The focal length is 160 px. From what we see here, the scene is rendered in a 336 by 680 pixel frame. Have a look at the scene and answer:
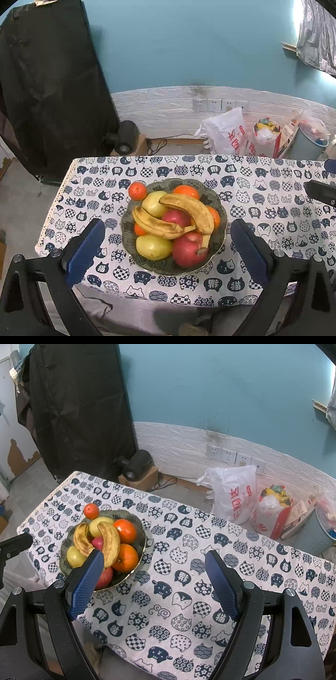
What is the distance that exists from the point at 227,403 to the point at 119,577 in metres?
0.803

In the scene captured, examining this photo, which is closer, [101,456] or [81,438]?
[81,438]

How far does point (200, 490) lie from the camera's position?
1.044 meters

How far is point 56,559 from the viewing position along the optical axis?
1.207 feet

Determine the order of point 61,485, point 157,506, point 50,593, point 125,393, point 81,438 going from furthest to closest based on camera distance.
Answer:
point 125,393 → point 81,438 → point 61,485 → point 157,506 → point 50,593

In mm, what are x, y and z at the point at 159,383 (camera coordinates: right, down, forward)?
(-29, -686, 645)

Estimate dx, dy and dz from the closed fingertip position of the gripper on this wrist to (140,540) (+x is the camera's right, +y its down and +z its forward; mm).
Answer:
(-55, 33, 243)

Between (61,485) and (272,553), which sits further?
(61,485)

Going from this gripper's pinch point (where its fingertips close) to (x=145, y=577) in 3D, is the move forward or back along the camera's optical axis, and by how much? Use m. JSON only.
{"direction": "forward", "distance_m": 0.198}

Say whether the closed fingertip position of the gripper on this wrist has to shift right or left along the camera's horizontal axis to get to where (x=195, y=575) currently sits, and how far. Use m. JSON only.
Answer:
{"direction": "right", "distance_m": 0.075}

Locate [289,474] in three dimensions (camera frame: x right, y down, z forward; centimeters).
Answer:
(63.8, -19.1, 63.5)

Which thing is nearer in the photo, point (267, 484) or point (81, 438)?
point (81, 438)

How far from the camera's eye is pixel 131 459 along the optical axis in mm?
990

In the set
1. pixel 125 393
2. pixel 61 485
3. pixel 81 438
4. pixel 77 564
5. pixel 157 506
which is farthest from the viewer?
pixel 125 393

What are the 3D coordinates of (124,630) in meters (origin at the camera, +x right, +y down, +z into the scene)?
(-0.082, 0.241, 0.247)

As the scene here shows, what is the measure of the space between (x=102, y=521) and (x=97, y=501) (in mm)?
203

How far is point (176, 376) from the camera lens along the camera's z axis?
1.915ft

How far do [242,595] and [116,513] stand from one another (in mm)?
415

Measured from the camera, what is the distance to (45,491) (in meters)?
1.274

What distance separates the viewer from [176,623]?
0.271 meters

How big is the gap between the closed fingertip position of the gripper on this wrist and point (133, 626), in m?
0.240

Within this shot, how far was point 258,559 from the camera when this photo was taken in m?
0.340

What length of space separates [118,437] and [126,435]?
0.067 meters

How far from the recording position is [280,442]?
568 mm

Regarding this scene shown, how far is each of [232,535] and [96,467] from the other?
795 mm

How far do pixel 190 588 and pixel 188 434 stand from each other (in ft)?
2.556

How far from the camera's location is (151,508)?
1.533ft
